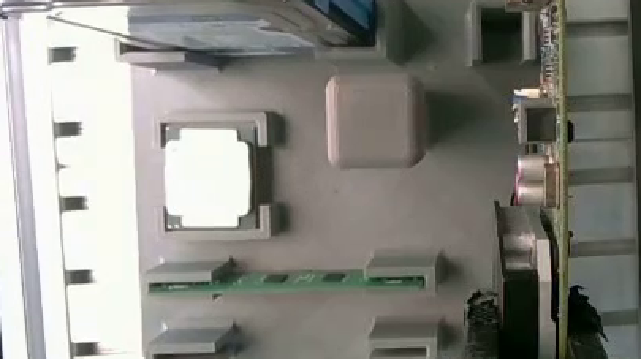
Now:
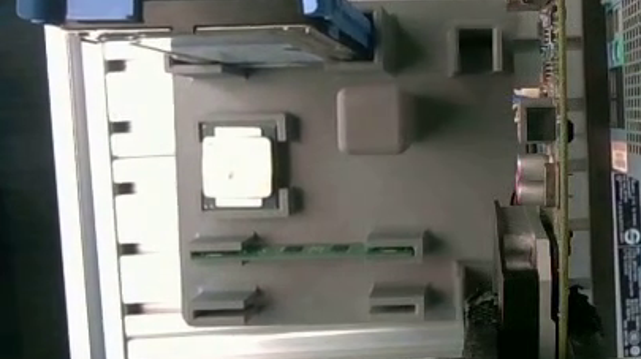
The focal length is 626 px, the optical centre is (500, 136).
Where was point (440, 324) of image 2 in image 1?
out of view
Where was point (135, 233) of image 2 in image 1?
[85, 258]
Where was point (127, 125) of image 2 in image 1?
[76, 127]
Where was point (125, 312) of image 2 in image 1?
[74, 353]
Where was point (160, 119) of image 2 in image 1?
[115, 119]
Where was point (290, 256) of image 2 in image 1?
[272, 289]
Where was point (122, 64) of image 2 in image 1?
[70, 52]
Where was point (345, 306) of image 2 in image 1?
[341, 346]
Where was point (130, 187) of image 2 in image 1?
[80, 202]
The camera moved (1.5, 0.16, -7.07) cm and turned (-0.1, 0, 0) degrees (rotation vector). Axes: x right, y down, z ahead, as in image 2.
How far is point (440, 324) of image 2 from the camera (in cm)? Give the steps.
In image 1: out of view, so can't triangulate
Depth by eye ≈ 40.7 cm
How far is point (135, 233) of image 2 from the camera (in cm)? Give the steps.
In image 1: (85, 258)
Lens distortion: small
Corrected for the turn = (85, 258) rotated by (0.1, 0, 0) degrees = (85, 257)
Parallax in x = 85 - 135 = -50 px
Pixels from centre = 85 - 500 = -415 px
Depth = (focal length * move right - pixels from centre * move ahead) / parallax = (626 * 1.5 - (-415) * (-7.07)) / (-50) = (939 - 2934.05) / (-50) = -1995.05 / (-50) = 39.9 cm
